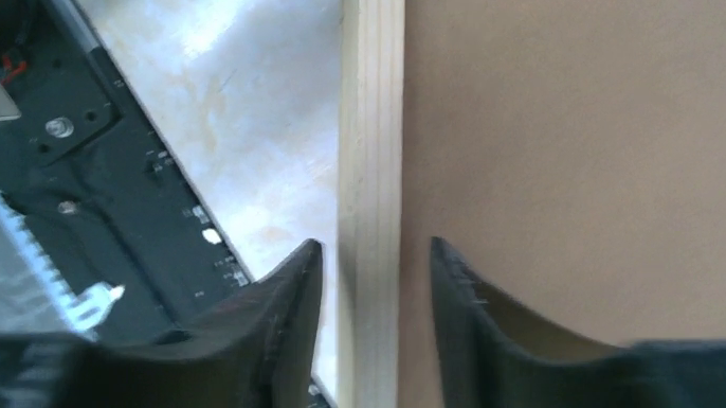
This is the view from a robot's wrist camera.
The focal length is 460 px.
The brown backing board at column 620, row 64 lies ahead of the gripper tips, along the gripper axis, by 11 centimetres.
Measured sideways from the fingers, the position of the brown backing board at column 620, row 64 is 12 centimetres right.
